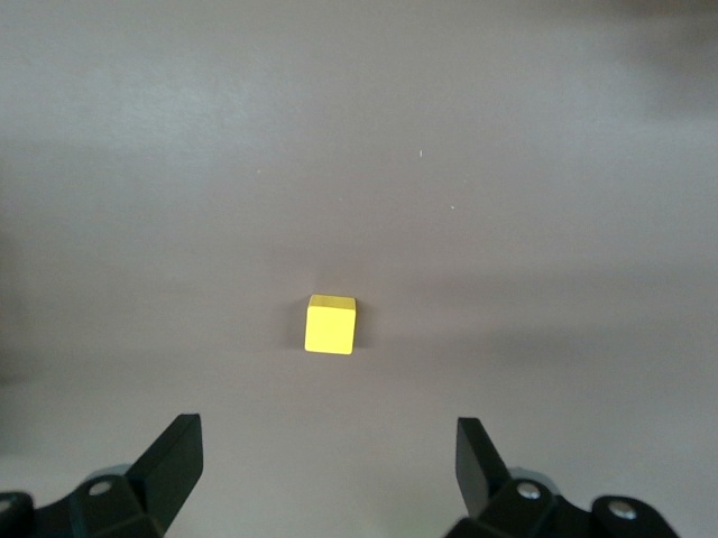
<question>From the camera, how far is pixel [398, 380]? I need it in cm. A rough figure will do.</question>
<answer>Somewhere near 51 cm.</answer>
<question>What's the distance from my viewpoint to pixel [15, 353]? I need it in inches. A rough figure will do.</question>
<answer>Somewhere near 19 in.</answer>
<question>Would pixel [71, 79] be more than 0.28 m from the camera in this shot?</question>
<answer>Yes.</answer>
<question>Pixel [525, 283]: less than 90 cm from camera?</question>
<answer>Yes.</answer>
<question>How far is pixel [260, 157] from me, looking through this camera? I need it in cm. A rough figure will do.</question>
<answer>Its depth is about 46 cm.</answer>
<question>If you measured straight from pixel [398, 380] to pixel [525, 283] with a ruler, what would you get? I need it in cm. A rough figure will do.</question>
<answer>18 cm</answer>
